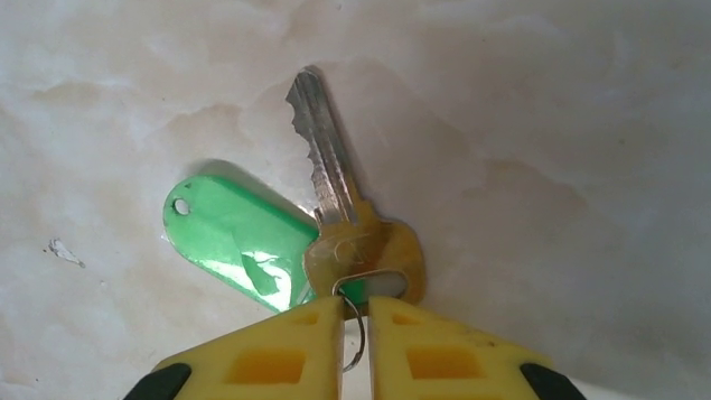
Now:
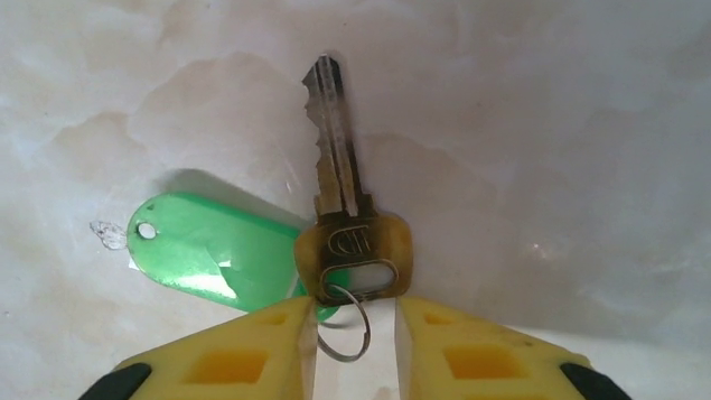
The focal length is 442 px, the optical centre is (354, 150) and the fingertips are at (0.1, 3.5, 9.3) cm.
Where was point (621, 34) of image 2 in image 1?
out of view
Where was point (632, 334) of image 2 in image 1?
out of view
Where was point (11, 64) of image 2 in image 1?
[139, 49]
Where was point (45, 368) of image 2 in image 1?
[128, 339]
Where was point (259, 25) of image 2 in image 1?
[389, 32]
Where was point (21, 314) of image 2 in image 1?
[115, 284]
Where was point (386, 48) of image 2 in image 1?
[525, 71]
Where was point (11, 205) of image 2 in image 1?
[119, 183]
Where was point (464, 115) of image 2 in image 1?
[602, 151]
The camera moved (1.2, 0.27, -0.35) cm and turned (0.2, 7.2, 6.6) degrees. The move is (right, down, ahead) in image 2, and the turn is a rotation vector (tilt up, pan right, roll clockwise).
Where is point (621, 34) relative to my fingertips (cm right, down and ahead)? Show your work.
In image 1: out of view, so can't triangulate
Depth by eye ~ 7.7 cm
Right of the camera = (x - centre x) * depth / focal length = (621 - 354) * 7.7 / 442 = 4.7 cm
Down from the camera = (y - centre y) * depth / focal length = (34 - 150) * 7.7 / 442 = -2.0 cm
Offset = (right, down, depth) - fingertips = (4.7, -2.0, 7.7) - (0.1, 3.5, 9.3) = (4.6, -5.5, -1.6) cm
Is that point where the fingertips would close? no
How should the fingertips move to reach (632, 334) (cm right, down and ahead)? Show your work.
In image 1: out of view, so can't triangulate
Depth by eye ~ 9.4 cm
Right of the camera = (x - centre x) * depth / focal length = (632 - 354) * 9.4 / 442 = 5.9 cm
Down from the camera = (y - centre y) * depth / focal length = (334 - 150) * 9.4 / 442 = 3.9 cm
Offset = (right, down, depth) - fingertips = (5.9, 3.9, 9.4) - (0.1, 3.5, 9.3) = (5.8, 0.4, 0.1) cm
Is that point where the fingertips would close? no
